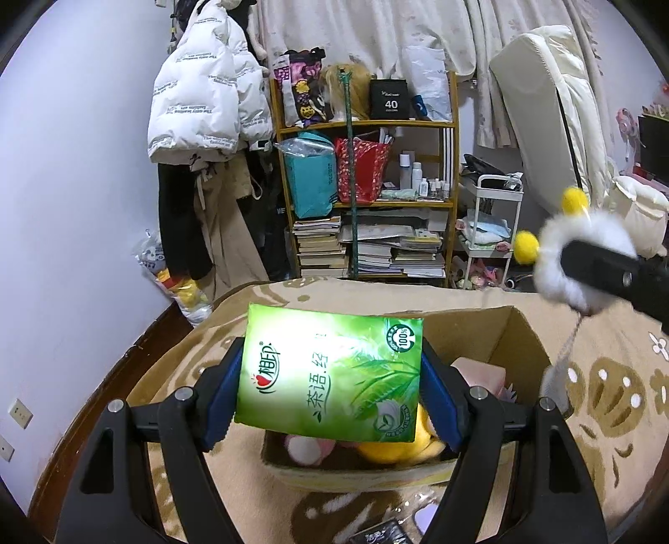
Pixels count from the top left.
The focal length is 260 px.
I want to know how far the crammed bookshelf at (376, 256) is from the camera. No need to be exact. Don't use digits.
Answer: one hundred nine centimetres
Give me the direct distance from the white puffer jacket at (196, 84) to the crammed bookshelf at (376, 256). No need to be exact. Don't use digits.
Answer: ninety-four centimetres
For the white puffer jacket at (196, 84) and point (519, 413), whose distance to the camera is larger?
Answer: the white puffer jacket at (196, 84)
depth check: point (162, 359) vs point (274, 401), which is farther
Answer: point (162, 359)
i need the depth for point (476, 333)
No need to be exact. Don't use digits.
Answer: twenty-five centimetres
